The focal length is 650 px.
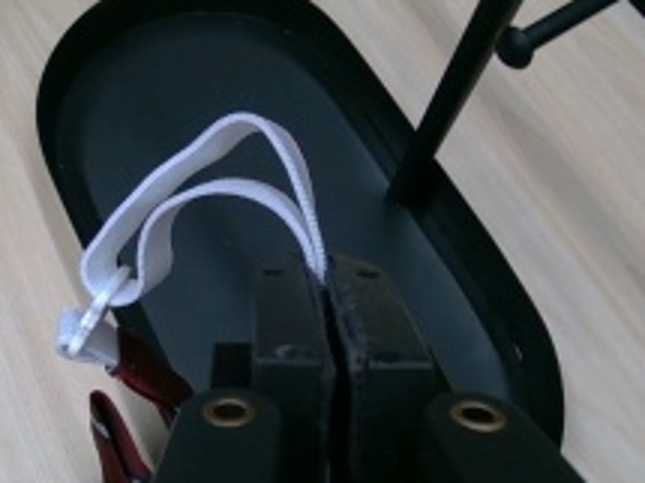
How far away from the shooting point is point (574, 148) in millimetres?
352

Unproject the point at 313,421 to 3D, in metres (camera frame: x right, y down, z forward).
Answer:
(-0.001, 0.021, 0.075)

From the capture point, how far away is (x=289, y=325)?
3.25 inches

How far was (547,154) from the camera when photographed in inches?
13.73

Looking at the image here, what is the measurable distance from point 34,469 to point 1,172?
14.3 cm

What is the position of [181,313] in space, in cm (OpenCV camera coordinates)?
(-6.4, 3.2, 28.7)

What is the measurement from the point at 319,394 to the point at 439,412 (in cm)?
1.3

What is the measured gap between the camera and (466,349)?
29.8 cm

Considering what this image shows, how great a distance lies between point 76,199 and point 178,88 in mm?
79

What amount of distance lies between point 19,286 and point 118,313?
4.9cm

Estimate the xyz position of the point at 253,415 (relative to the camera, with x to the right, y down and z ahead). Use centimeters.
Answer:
(-0.7, 1.8, 6.8)

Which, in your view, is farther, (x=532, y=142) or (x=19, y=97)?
(x=532, y=142)

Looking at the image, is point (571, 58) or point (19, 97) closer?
point (19, 97)

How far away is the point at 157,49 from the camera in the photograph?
0.340 m

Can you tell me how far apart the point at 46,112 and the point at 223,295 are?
0.408ft

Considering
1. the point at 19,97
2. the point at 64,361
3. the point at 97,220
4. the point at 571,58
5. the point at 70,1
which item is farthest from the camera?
the point at 571,58

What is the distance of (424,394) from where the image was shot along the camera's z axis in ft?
0.246

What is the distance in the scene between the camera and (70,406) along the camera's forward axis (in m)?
0.266

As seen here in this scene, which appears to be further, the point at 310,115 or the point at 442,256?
the point at 310,115

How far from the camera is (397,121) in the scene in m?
0.319

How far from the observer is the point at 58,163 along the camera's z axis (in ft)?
1.005

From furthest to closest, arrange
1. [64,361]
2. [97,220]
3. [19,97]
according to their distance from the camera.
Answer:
1. [19,97]
2. [97,220]
3. [64,361]

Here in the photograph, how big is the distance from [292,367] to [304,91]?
11.08 inches
